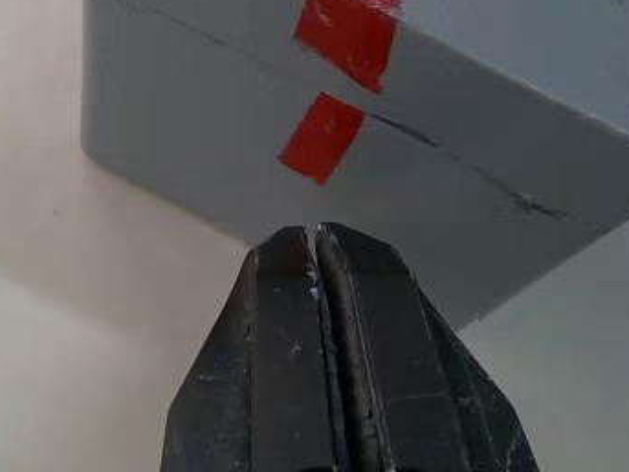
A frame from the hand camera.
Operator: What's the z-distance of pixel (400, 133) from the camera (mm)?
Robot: roughly 94 millimetres
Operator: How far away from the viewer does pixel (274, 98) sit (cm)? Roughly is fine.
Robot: roughly 10 centimetres
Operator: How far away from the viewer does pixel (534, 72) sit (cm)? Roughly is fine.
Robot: roughly 8 centimetres
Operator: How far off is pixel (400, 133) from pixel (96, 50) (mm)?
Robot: roughly 44 millimetres
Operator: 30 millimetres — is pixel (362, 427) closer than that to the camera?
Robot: no
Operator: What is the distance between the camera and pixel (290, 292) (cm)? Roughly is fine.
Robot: roughly 8 centimetres
